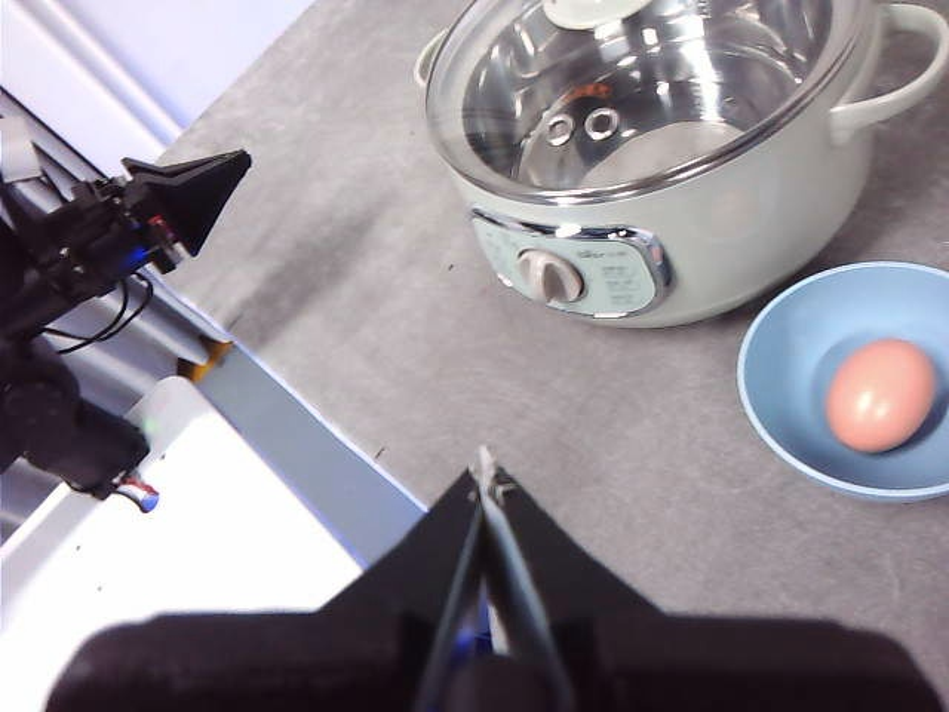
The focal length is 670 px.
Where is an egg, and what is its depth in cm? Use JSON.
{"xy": [881, 396], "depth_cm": 31.8}
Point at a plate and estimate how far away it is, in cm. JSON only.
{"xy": [794, 408], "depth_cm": 35.3}
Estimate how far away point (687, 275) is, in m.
0.35
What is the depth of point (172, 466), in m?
0.54
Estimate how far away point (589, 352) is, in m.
0.43
